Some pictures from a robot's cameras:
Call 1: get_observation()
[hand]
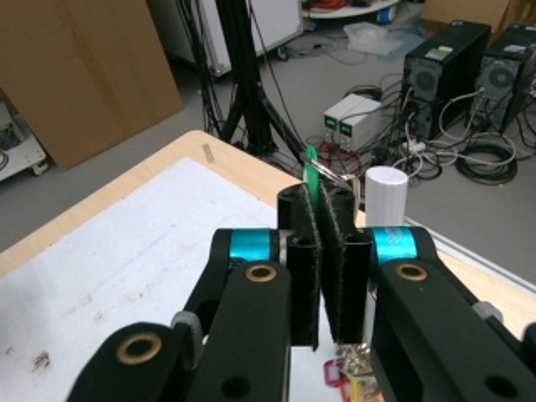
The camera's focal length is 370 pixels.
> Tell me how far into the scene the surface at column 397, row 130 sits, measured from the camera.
Close to 1.58 m.
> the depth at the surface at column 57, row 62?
I'd estimate 1.63 m.
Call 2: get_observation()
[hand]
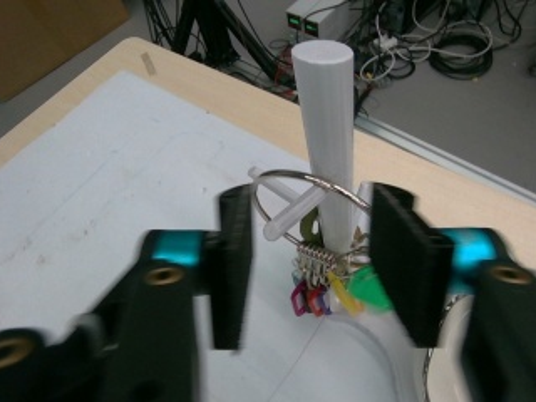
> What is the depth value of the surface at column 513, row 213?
Depth: 0.36 m.
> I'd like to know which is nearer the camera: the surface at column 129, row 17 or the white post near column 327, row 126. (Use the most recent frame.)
The white post near column 327, row 126, it seems.
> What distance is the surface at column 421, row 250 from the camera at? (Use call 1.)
Around 0.08 m.
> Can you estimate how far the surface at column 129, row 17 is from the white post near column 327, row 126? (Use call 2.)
roughly 2.10 m
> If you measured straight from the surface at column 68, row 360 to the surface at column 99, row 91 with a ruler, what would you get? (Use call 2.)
0.57 m
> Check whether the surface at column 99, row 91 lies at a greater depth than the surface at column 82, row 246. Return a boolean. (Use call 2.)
True
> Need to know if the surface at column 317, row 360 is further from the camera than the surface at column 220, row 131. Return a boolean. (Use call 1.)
False
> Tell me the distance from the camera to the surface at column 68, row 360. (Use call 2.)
0.06 m from the camera.
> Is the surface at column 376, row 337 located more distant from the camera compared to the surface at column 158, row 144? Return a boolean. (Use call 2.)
False
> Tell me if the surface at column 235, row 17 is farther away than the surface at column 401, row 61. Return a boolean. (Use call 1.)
False
